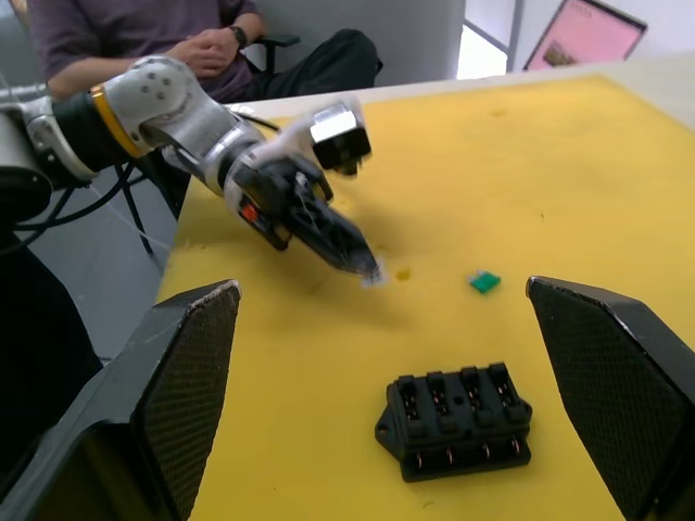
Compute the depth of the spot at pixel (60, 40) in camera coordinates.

0.906 m

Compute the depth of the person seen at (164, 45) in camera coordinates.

0.991 m

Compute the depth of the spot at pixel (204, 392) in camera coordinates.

0.078 m

